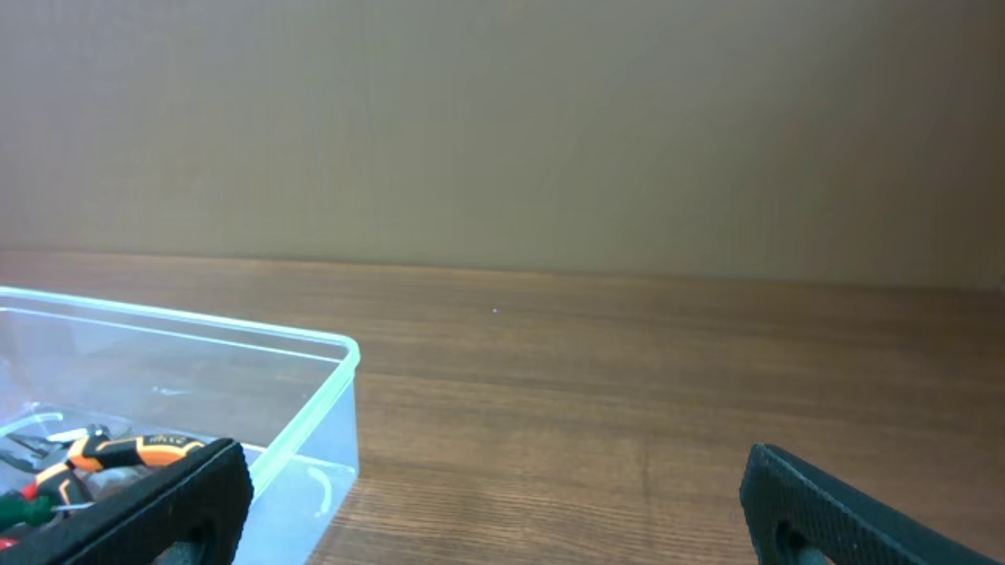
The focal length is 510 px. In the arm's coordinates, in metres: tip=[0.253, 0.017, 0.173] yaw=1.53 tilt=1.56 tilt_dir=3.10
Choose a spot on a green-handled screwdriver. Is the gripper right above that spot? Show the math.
Green-handled screwdriver: at (25, 510)
Going straight down, the gripper lands: below the image
Offset right in the image ≈ -0.281 m
Offset up in the image ≈ 0.141 m
Image right, in the arm's axes = (cos(yaw), sin(yaw)) = (cos(1.53), sin(1.53)) = (0.041, 0.999)
Image up, in the arm's axes = (-sin(yaw), cos(yaw)) = (-0.999, 0.041)
Move = offset right × image right + offset up × image up = -0.281 × (0.041, 0.999) + 0.141 × (-0.999, 0.041) = (-0.152, -0.275) m
Target = tip + move = (0.253, 0.017) + (-0.152, -0.275) = (0.101, -0.258) m
Length of the move = √((-0.152)² + (-0.275)²) = 0.314 m
Lined up (within 0.02 m)? 0.314 ≥ 0.02, so no
